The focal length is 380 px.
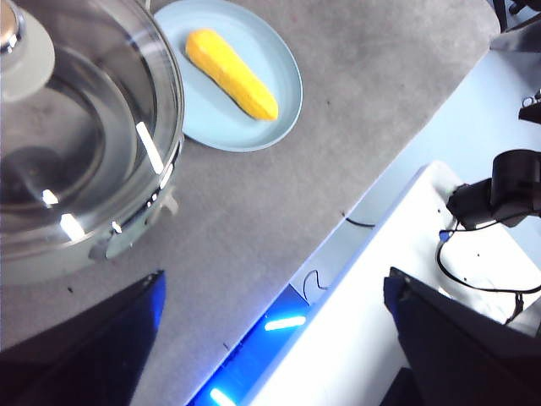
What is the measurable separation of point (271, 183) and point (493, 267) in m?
0.363

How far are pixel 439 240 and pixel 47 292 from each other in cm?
48.1

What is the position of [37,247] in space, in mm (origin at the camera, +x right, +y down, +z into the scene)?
(-147, 27, 237)

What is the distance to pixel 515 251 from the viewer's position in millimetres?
598

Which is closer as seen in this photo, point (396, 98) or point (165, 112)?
point (165, 112)

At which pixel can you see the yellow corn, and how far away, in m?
(231,73), 0.439 m

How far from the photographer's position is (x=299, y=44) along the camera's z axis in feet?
1.761

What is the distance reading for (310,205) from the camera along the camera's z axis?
1.567 feet

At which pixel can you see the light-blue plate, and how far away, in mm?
(279,111), 485 mm

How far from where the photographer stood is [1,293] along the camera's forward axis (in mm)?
330

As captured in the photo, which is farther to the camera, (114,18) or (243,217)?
(243,217)

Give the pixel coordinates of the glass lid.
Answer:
(77,144)

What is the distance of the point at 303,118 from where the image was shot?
1.661 ft

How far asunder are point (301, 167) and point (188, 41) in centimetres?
19.6

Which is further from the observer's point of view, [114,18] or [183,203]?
[183,203]

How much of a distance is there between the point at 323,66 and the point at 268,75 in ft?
0.316

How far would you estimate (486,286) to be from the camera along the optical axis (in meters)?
0.555

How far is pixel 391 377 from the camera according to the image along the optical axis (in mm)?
72

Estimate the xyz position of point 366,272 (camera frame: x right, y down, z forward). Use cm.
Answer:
(11.5, 8.9, 49.4)

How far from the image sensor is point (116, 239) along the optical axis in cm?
27.8
